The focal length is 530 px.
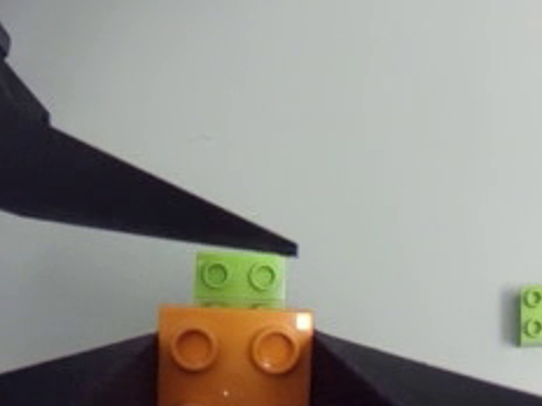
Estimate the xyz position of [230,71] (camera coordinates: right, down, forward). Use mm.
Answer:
(-34, -111, 436)

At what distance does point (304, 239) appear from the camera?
348 millimetres

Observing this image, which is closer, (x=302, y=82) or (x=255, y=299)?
(x=255, y=299)

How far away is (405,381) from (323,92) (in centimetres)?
33.7

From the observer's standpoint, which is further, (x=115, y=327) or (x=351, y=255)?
(x=115, y=327)

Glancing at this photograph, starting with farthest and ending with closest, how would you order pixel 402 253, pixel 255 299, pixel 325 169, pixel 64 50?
pixel 64 50 → pixel 325 169 → pixel 402 253 → pixel 255 299

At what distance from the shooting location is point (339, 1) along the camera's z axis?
1.364 feet

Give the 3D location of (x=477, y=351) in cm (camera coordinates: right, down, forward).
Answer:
(11.7, 8.3, 27.6)

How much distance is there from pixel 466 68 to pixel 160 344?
1.037 feet

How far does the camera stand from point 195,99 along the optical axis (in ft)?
1.449

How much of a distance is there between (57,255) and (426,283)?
311 mm

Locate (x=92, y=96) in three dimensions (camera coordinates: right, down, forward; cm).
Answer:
(-17.8, -10.7, 50.5)

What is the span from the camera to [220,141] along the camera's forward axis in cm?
41.0

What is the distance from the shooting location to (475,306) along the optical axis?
286 millimetres

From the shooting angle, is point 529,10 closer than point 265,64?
Yes

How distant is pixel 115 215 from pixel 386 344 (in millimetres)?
229

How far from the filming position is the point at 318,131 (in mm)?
376

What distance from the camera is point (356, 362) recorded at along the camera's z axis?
0.079 m

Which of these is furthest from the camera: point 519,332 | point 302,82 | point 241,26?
point 241,26

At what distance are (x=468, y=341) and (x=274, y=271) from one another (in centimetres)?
16.2

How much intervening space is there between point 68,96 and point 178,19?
0.143m

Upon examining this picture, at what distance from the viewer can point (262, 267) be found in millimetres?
176

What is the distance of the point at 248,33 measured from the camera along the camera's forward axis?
0.444 m
